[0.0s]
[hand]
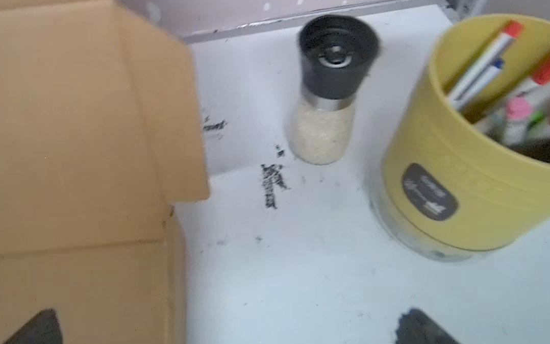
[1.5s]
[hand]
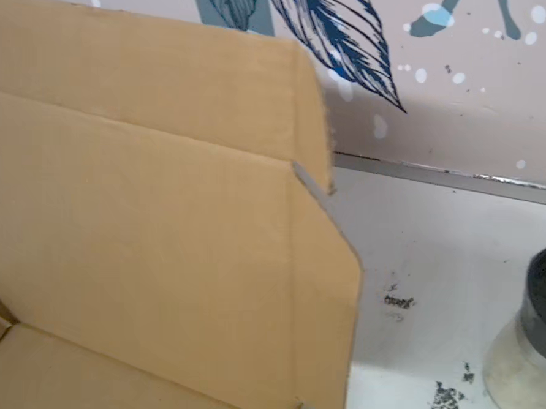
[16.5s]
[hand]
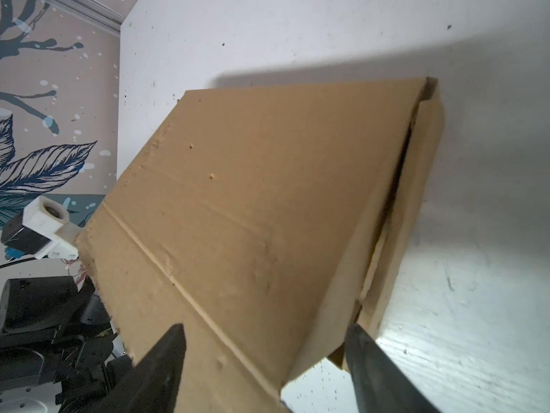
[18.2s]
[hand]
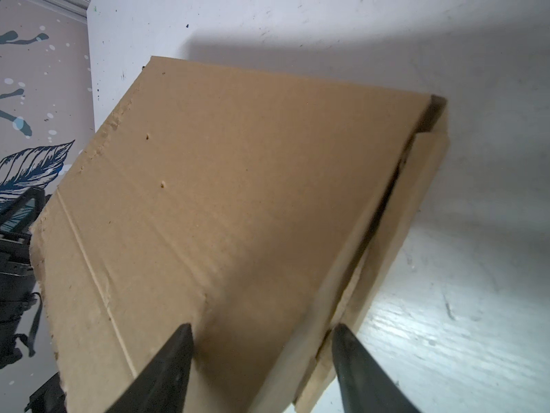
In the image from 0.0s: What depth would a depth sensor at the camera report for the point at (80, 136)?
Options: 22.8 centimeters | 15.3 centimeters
22.8 centimeters
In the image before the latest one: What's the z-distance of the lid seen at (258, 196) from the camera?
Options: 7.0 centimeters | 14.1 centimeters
14.1 centimeters
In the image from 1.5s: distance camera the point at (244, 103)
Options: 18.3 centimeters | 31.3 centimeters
18.3 centimeters
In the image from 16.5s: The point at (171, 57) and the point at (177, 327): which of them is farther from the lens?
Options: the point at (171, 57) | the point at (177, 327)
the point at (171, 57)
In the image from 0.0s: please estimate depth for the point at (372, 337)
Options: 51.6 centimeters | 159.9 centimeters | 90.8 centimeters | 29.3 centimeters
29.3 centimeters
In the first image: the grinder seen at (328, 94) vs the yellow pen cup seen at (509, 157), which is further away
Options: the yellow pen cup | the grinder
the grinder
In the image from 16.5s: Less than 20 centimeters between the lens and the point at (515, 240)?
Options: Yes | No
Yes
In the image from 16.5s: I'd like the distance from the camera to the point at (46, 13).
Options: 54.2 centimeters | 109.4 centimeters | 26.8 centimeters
54.2 centimeters
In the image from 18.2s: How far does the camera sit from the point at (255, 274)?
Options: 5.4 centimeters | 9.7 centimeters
9.7 centimeters
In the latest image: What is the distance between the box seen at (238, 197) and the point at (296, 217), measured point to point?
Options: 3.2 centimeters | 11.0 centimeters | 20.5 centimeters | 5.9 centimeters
3.2 centimeters
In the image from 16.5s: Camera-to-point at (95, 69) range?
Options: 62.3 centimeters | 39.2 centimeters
62.3 centimeters
